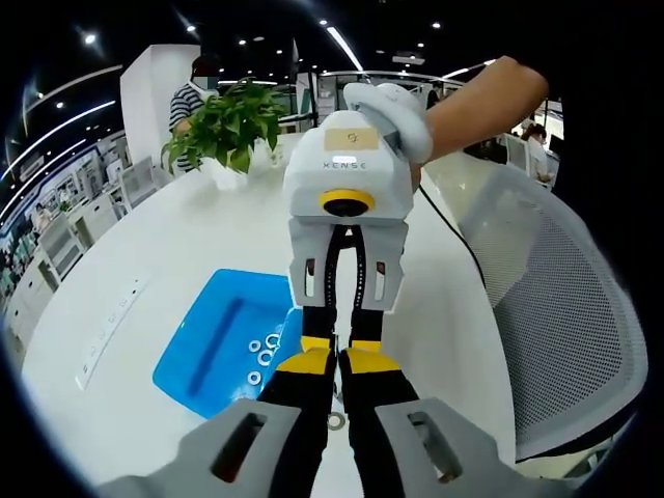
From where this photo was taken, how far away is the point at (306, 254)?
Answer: Around 0.155 m
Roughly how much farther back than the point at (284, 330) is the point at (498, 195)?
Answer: Around 0.136 m
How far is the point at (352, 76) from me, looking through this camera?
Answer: Around 4.505 m
